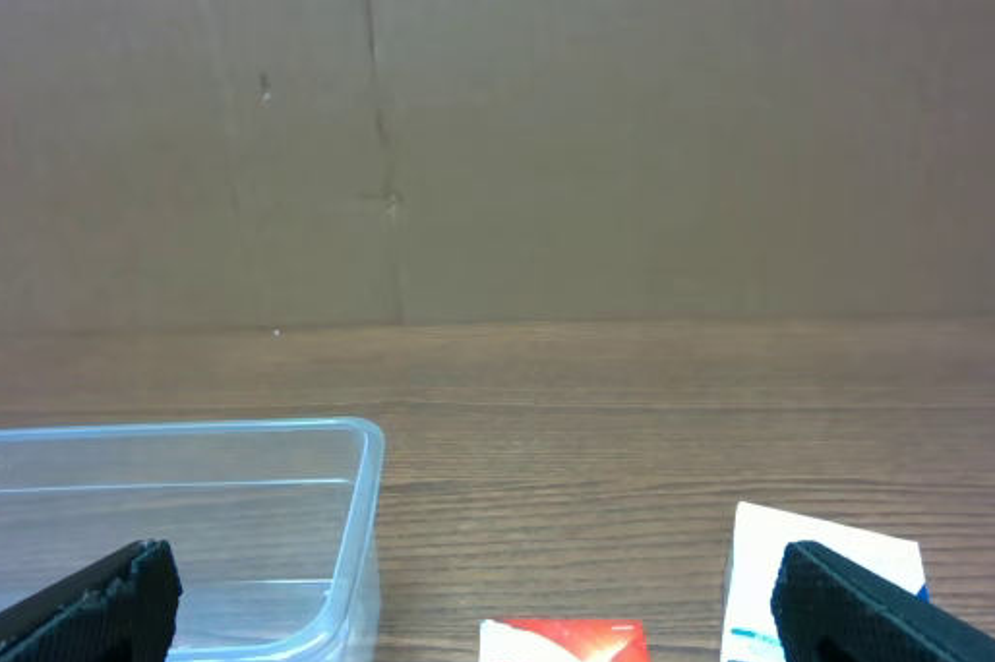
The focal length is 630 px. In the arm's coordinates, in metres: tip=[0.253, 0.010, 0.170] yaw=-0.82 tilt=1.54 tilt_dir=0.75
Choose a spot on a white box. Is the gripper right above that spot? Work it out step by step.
White box: pixel (771, 529)
Going straight down, the gripper lands: below the image
Gap right in the image ~ 0.139 m
Gap up in the image ~ 0.163 m
Image right, in the arm's axes = (cos(yaw), sin(yaw)) = (cos(-0.82), sin(-0.82)) = (0.682, -0.731)
Image up, in the arm's axes = (-sin(yaw), cos(yaw)) = (0.731, 0.682)
Move = gap right * image right + gap up * image up = 0.139 * (0.682, -0.731) + 0.163 * (0.731, 0.682) = (0.214, 0.010) m
Target = tip + move = (0.253, 0.010) + (0.214, 0.010) = (0.467, 0.020) m
Length of the move = sqrt(0.214**2 + 0.010**2) = 0.214 m
Lined up (within 0.02 m)? 0.214 >= 0.02, so no
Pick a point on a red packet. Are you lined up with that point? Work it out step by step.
Red packet: pixel (546, 657)
Going straight down, the gripper lands: below the image
Gap right in the image ~ 0.024 m
Gap up in the image ~ 0.102 m
Image right, in the arm's axes = (cos(yaw), sin(yaw)) = (cos(-0.82), sin(-0.82)) = (0.682, -0.731)
Image up, in the arm's axes = (-sin(yaw), cos(yaw)) = (0.731, 0.682)
Move = gap right * image right + gap up * image up = 0.024 * (0.682, -0.731) + 0.102 * (0.731, 0.682) = (0.091, 0.052) m
Target = tip + move = (0.253, 0.010) + (0.091, 0.052) = (0.344, 0.062) m
Length of the move = sqrt(0.091**2 + 0.052**2) = 0.105 m
Lined up (within 0.02 m)? 0.105 >= 0.02, so no
